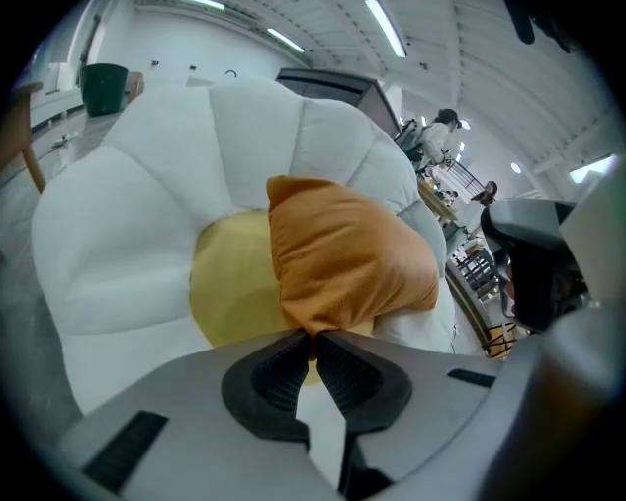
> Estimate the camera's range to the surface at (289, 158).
approximately 32.8 cm
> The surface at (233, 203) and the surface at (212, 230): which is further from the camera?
the surface at (233, 203)
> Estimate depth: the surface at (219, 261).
approximately 19.2 cm
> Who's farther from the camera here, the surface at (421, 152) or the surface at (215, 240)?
the surface at (421, 152)
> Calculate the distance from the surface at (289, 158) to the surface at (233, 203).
approximately 16.9 cm
